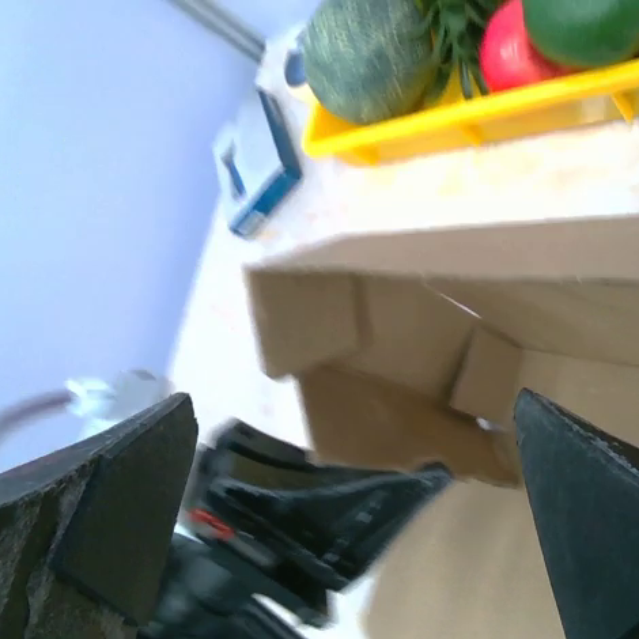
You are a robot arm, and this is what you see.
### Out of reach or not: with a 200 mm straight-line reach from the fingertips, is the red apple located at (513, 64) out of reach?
Yes.

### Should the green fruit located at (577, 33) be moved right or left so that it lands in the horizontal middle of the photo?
left

